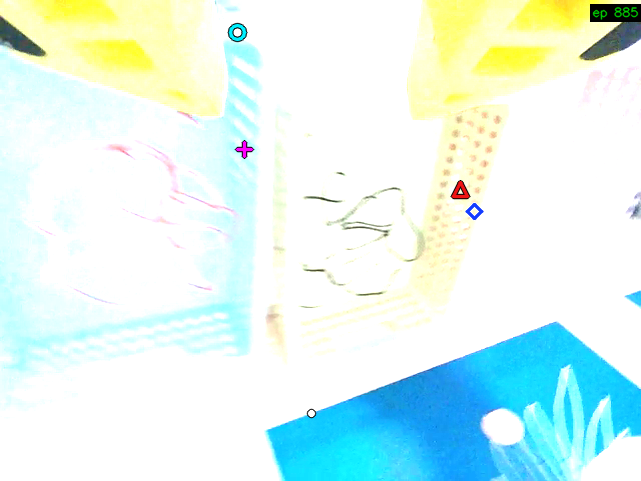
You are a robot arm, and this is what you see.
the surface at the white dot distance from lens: 39.7 cm
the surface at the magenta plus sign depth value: 29.9 cm
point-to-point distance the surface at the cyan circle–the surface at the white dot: 34.4 cm
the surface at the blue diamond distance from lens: 41.1 cm
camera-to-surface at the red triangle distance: 42.2 cm
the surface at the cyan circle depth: 22.7 cm
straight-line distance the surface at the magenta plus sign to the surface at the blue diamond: 24.8 cm
